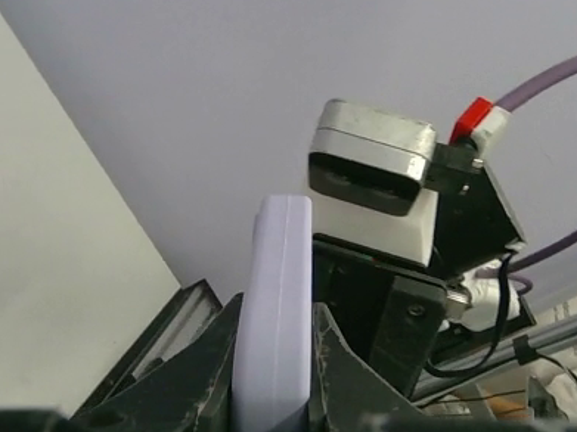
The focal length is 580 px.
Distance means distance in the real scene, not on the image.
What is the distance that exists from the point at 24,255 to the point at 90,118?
305 mm

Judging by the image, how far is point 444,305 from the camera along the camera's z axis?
223 mm

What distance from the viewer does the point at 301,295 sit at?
0.355ft

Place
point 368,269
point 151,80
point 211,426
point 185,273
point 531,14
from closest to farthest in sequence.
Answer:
point 211,426 < point 368,269 < point 531,14 < point 151,80 < point 185,273

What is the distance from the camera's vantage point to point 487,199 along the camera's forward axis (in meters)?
0.281

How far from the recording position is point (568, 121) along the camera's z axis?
79.3 cm

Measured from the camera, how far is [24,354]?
1.811ft

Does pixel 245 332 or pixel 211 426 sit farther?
pixel 245 332

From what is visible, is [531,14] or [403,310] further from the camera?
[531,14]

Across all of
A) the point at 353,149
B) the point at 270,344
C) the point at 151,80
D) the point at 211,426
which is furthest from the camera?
the point at 151,80

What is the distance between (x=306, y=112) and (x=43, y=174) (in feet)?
1.163

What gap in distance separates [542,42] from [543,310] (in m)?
0.400

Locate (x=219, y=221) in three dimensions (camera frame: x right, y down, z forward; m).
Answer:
(-0.105, 0.010, 0.890)

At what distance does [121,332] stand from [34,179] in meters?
0.208

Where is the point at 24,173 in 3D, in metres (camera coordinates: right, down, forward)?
(-0.303, -0.049, 0.674)

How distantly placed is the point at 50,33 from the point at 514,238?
2.461 feet

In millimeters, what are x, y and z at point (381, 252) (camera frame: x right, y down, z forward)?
(38, 15, 237)

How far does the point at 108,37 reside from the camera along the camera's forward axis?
0.820 meters

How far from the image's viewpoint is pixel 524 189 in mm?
830

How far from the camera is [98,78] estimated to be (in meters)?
0.840

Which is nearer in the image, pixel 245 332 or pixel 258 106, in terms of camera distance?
pixel 245 332

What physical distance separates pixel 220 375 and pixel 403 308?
5.58 inches

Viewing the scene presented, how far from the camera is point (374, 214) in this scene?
0.241m
